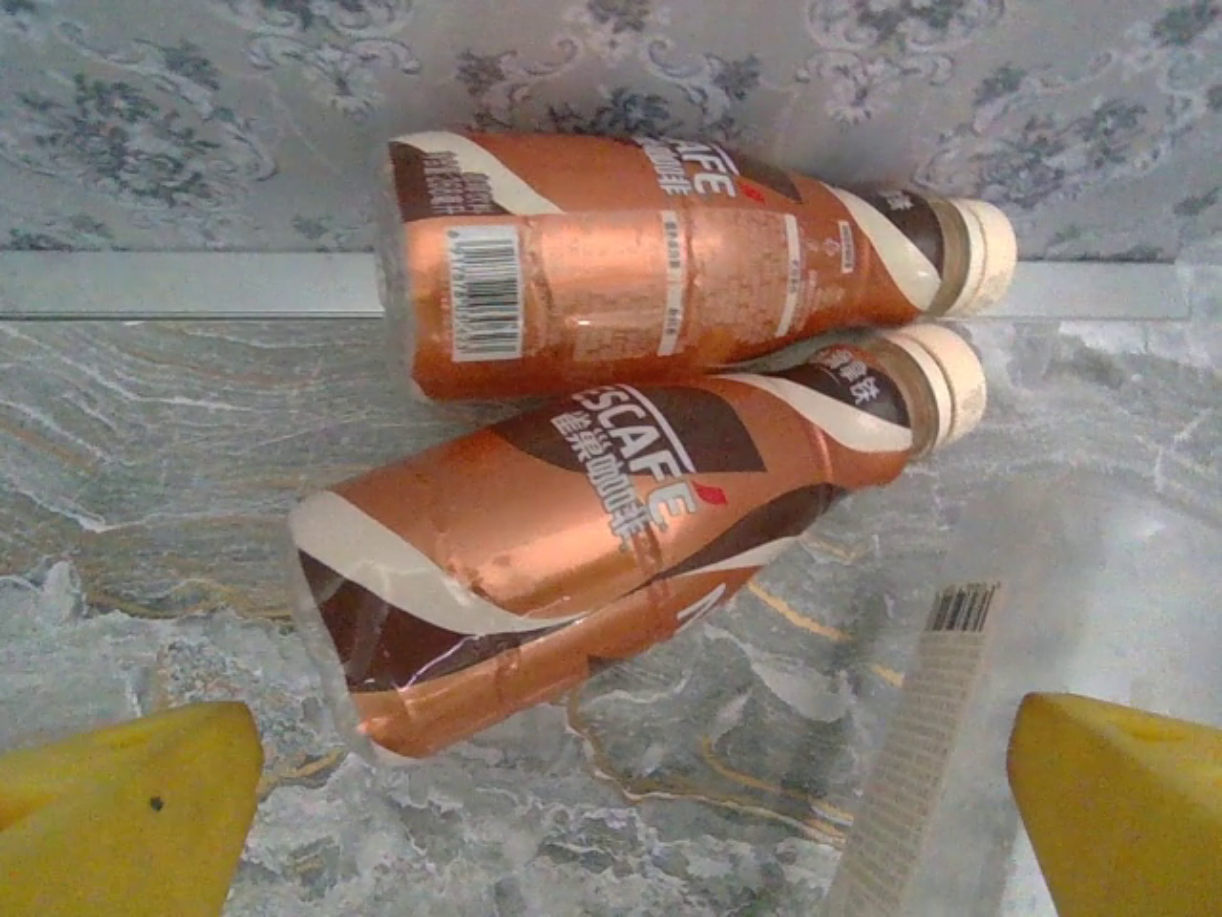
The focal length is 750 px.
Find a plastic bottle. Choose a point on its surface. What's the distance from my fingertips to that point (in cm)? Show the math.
Where the fingertips would meet: at (630, 741), depth ~ 9.3 cm
Plastic bottle: at (527, 553), depth ~ 13.6 cm
Forward = object depth - fingertip depth = 13.6 - 9.3 = 4.3 cm
Right of the fingertips ~ -1.8 cm
Down from the fingertips ~ -1.8 cm
Straight-line distance = sqrt(forward**2 + right**2 + down**2) = sqrt(4.3**2 + (-1.8)**2 + (-1.8)**2) = 5.0 cm
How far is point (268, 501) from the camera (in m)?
0.196
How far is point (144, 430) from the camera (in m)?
0.198
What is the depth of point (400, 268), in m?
0.145
